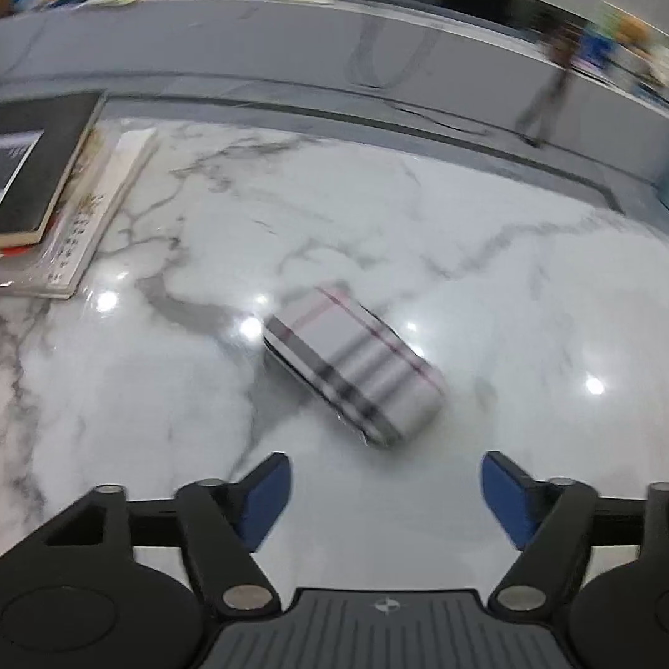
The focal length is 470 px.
approx. length of the plaid grey case	11.1 cm.
depth reading for the marble table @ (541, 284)	37.7 cm.
the plaid grey case camera depth	26.2 cm.
the counter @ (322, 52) z distance from camera	132.3 cm.
